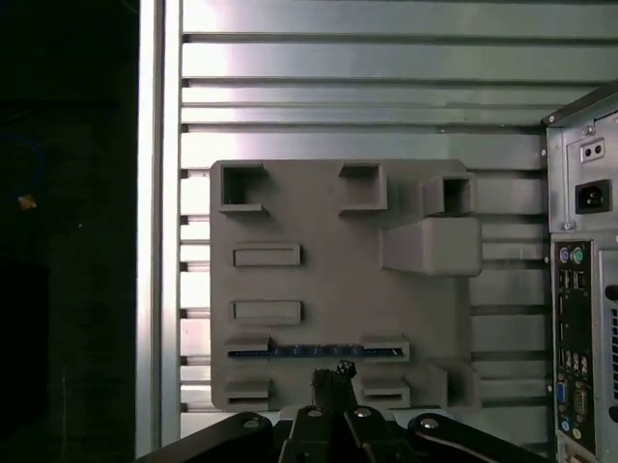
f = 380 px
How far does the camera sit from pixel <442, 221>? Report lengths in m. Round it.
0.18 meters

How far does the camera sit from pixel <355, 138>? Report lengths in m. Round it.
0.33 meters

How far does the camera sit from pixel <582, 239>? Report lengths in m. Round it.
0.28 meters

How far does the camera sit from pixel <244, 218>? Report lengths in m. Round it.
0.32 meters

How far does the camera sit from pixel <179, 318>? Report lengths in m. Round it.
0.32 meters

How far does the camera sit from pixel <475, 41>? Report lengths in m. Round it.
0.34 meters

